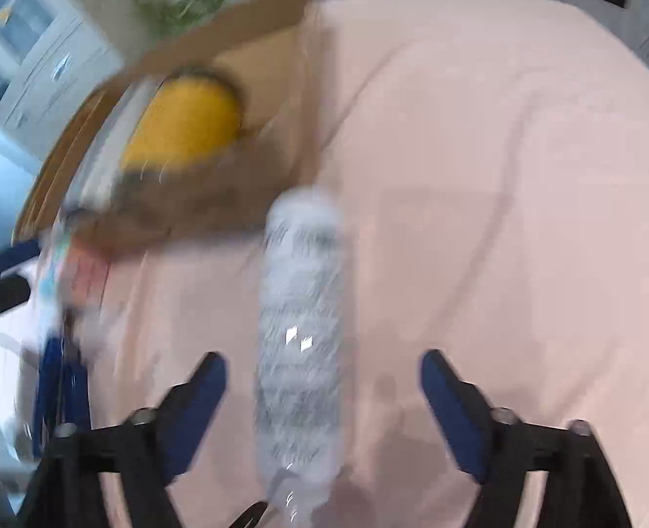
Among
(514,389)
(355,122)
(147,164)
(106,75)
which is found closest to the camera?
(514,389)

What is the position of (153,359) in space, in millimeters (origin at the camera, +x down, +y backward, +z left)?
(74, -201, 134)

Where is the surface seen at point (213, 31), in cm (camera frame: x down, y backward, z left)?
(-34.8, -32.6, 16.3)

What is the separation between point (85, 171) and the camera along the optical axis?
0.704 ft

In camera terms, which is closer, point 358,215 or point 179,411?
point 179,411

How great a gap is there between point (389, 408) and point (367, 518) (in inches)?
2.87

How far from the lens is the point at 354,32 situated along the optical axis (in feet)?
0.979

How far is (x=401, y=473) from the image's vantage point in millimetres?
136

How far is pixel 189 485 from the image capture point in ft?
0.519

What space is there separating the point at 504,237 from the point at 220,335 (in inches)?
7.90

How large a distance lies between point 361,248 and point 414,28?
30.9 cm

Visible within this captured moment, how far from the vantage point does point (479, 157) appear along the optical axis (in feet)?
0.638

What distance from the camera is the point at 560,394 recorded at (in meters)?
0.125

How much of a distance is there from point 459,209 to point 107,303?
31.4 cm

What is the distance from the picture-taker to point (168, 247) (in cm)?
23.7

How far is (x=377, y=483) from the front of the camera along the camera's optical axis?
0.137m

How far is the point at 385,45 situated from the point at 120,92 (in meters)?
0.433

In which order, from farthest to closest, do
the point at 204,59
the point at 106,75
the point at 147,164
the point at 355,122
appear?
the point at 106,75
the point at 204,59
the point at 355,122
the point at 147,164

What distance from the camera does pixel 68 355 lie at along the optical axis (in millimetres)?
209

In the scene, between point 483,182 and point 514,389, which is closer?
point 514,389

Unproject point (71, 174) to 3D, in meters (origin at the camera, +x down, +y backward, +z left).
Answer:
(-0.131, -0.304, 0.361)

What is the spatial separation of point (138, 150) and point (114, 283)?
0.137 metres
